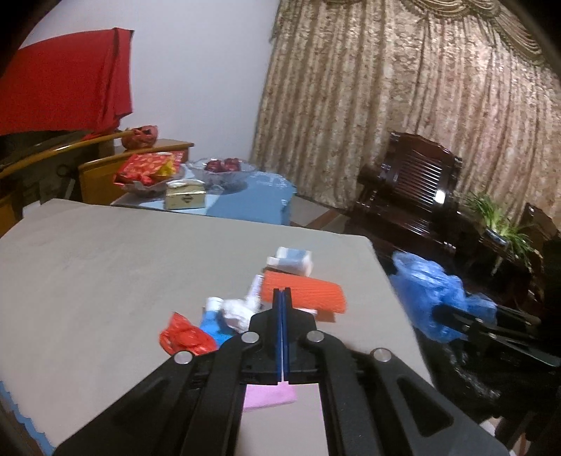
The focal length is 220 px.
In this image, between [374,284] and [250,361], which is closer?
[250,361]

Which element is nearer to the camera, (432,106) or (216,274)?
(216,274)

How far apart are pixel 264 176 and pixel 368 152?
1386 mm

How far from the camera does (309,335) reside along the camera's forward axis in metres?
0.079

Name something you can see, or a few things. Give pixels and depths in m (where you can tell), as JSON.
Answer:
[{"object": "paper cup", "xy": [293, 261], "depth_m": 0.384}, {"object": "red crumpled wrapper", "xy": [186, 339], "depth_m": 0.212}, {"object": "orange foam net", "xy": [305, 295]}, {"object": "white tissue wad", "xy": [238, 310], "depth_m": 0.250}, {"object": "pink pouch", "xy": [268, 395], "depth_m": 0.187}, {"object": "blue tube", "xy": [212, 321], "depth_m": 0.271}]

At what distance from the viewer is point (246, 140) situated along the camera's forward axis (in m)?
2.325

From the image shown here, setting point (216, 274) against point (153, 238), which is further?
point (153, 238)

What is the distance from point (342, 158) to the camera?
2022mm

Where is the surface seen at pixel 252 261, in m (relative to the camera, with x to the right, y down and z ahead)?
(-0.056, 0.044, 0.428)

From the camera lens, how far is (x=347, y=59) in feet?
5.054

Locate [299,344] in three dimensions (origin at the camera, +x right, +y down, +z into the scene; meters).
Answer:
(0.008, 0.042, 0.079)

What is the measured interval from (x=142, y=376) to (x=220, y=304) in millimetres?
153

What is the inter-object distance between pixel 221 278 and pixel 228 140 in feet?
6.922

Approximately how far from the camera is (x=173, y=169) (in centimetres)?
65.9

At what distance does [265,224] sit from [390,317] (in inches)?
14.90

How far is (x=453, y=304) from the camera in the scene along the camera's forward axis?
0.149 metres

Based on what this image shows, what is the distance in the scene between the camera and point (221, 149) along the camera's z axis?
2073 mm

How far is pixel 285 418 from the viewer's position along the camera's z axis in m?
0.180
